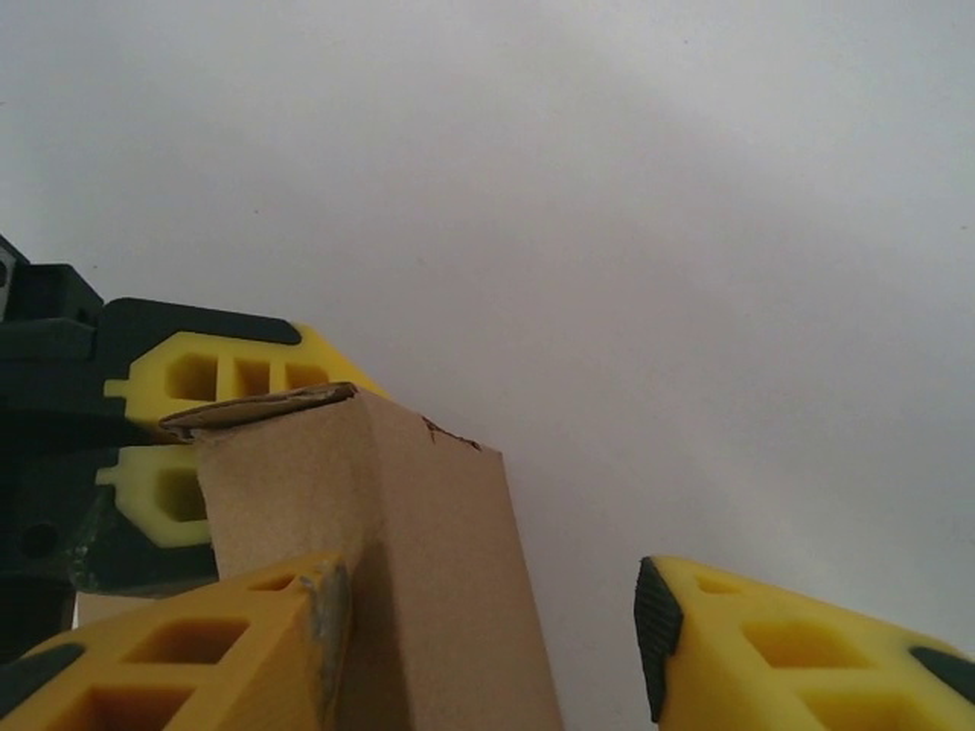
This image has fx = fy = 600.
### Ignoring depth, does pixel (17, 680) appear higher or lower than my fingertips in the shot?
Lower.

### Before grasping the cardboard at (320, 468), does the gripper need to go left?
Yes.

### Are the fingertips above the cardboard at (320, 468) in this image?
No.

